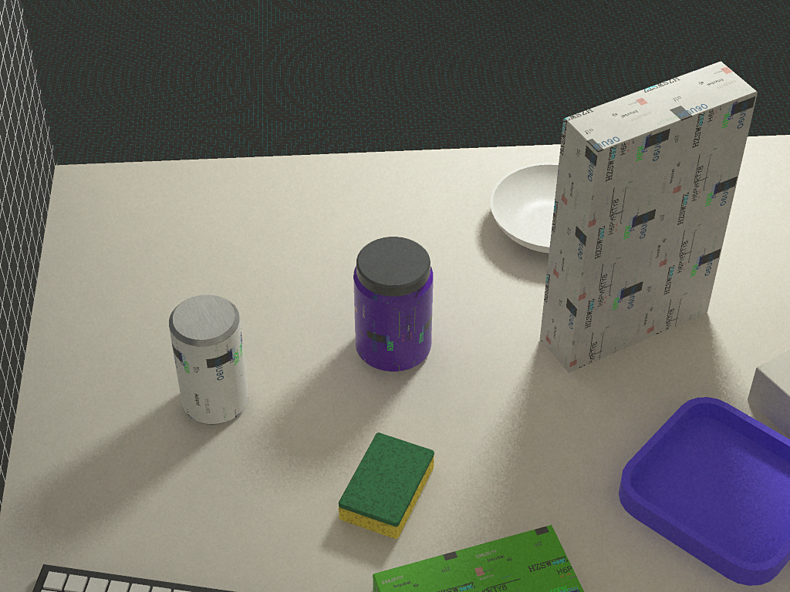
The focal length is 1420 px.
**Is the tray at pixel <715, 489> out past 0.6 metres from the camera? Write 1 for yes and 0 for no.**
1

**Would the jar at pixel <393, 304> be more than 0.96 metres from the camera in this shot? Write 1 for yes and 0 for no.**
1

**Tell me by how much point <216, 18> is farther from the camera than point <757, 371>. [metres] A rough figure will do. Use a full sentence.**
Point <216, 18> is more remote from the camera than point <757, 371> by 1.9 metres.

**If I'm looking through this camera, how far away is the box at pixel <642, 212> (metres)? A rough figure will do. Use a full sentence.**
The box at pixel <642, 212> lies at roughly 1.3 metres from the camera.

